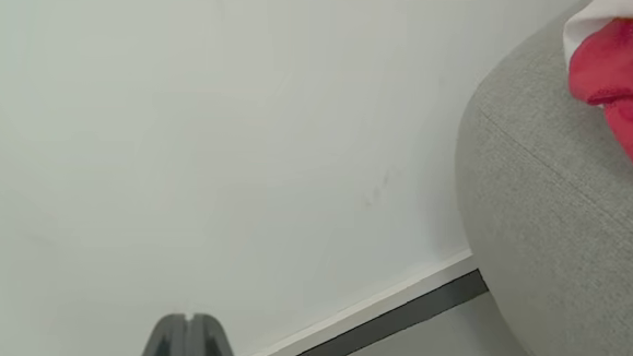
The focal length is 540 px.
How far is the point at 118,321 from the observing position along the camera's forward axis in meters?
0.652

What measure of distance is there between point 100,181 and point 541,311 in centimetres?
44.5

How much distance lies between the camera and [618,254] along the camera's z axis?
286mm

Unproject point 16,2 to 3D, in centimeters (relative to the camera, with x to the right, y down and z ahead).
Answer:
(-27.9, -16.8, 49.0)

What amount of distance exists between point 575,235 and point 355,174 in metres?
0.330

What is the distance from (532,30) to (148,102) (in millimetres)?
381

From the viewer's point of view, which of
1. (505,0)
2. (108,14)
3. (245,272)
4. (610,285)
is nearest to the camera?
(610,285)

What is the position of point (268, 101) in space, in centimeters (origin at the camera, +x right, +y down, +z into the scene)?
(-5.3, -7.8, 57.7)

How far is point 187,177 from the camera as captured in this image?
591mm

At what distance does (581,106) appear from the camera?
0.354 meters

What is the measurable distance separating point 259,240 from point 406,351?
0.251 metres

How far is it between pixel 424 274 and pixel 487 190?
0.305 m

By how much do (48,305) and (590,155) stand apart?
594mm

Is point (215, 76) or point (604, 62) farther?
point (215, 76)

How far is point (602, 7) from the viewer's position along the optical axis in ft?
1.038

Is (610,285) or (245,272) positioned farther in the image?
(245,272)

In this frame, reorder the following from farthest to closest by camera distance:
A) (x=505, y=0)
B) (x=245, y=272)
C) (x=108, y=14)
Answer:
(x=245, y=272) → (x=505, y=0) → (x=108, y=14)

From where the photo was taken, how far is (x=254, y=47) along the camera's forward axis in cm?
55.3

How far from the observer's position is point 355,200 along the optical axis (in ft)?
2.110

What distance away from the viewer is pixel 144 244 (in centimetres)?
61.4

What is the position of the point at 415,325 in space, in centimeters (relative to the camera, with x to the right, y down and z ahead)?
(13.3, 19.9, 73.6)

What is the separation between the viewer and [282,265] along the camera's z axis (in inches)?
26.13

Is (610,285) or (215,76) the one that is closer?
(610,285)
